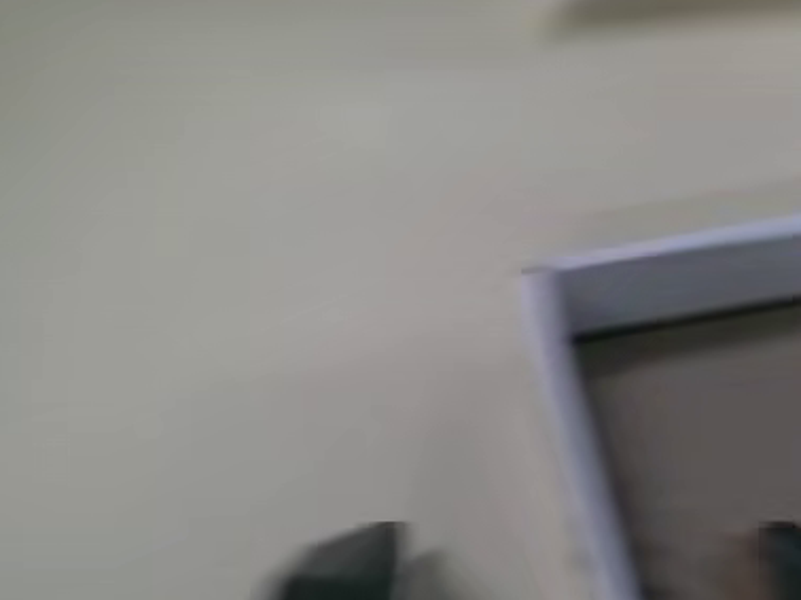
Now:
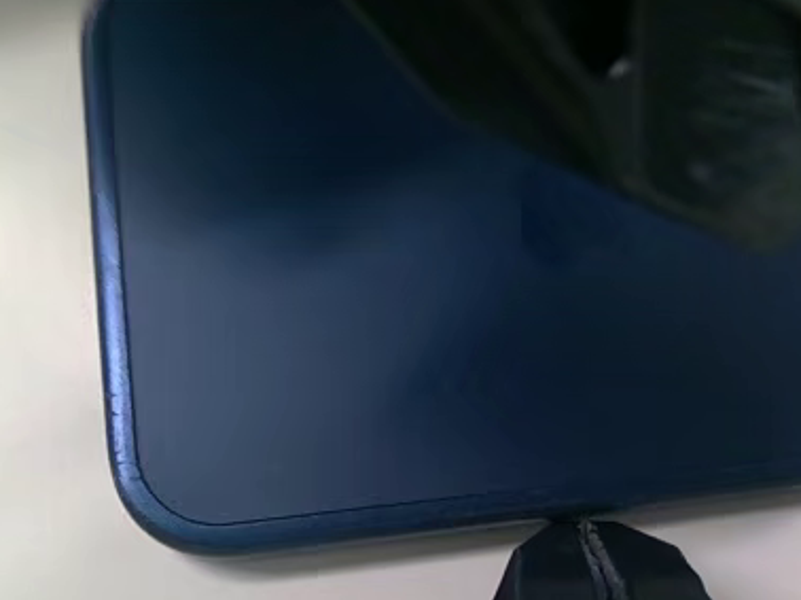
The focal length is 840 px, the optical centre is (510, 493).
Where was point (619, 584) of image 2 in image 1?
on the gripper
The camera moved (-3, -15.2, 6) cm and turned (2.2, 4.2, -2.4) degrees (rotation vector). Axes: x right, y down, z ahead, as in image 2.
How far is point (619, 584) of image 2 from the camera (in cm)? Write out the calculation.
Same point in image 1: it moves with the camera, so can't triangulate
Depth by eye ~ 7.6 cm
